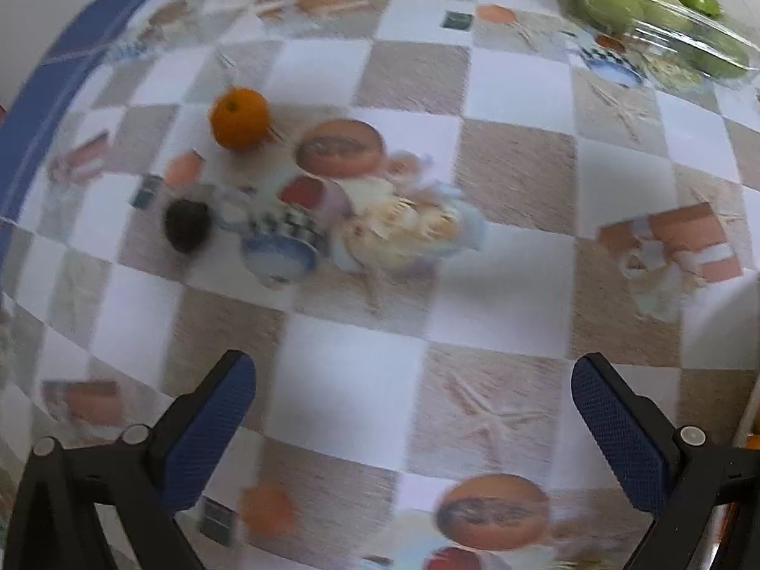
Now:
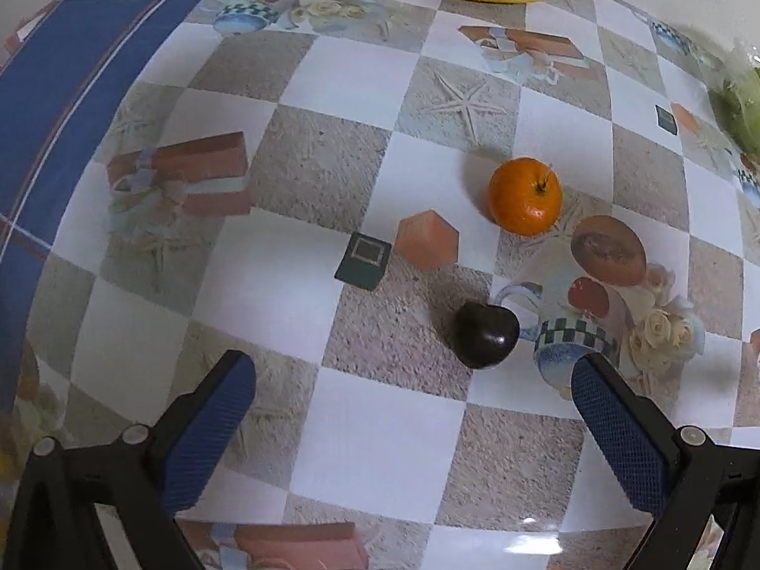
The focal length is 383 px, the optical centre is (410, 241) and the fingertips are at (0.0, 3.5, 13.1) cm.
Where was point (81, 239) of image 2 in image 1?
[30, 214]
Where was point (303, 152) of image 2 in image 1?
[133, 132]
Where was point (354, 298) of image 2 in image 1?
[136, 216]
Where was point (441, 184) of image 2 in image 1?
[202, 130]
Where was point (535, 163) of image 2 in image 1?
[241, 91]
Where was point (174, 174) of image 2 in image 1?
[74, 163]
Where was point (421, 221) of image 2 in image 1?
[183, 158]
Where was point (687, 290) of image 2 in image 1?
[452, 175]
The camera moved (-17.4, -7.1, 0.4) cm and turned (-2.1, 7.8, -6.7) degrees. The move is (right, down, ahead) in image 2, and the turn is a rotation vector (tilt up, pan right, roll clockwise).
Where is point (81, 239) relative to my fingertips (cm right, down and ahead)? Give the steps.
In image 1: (30, 214)
Lens distortion: too large to triangulate
Depth by eye ≈ 15.7 cm
Right of the camera ≈ -18.7 cm
Down from the camera ≈ -0.1 cm
From the fingertips = (right, down, depth) − fingertips = (-18.7, -0.1, 15.7) − (0.0, 3.5, 13.1) = (-18.7, -3.6, 2.6) cm
Between the fingers? no
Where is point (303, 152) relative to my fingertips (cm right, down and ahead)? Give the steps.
In image 1: (133, 132)
Lens distortion: too large to triangulate
Depth by eye ≈ 18.9 cm
Right of the camera ≈ -5.6 cm
Down from the camera ≈ -4.6 cm
From the fingertips = (right, down, depth) − fingertips = (-5.6, -4.6, 18.9) − (0.0, 3.5, 13.1) = (-5.6, -8.1, 5.8) cm
Between the fingers? no
